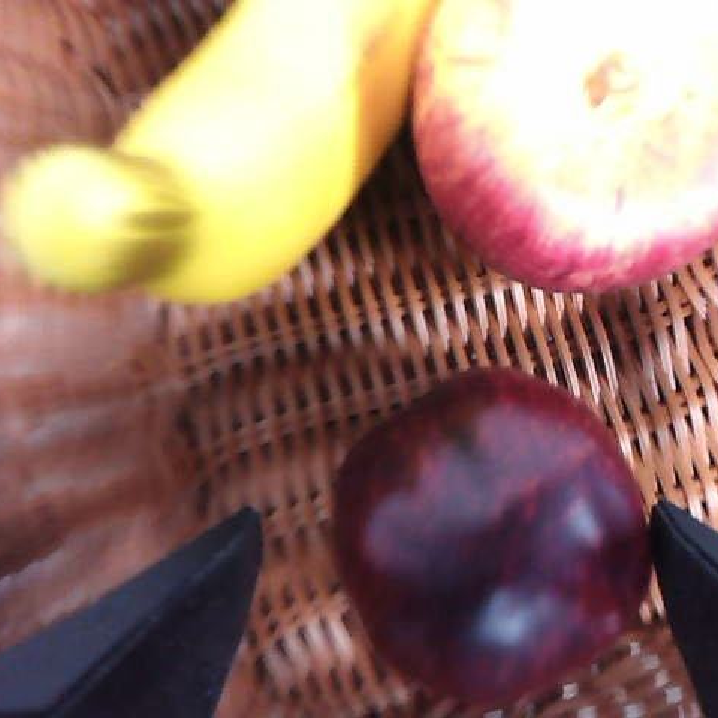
Query: Which item is farther from the fingertips of the robot's gripper, the plum or the apple?
Result: the apple
Query: Toward which side edge of the image should the banana be moved to line up with the gripper?
Result: right
Query: To bring the plum over to the banana, does the robot need to move it down or up in the image?
Result: up
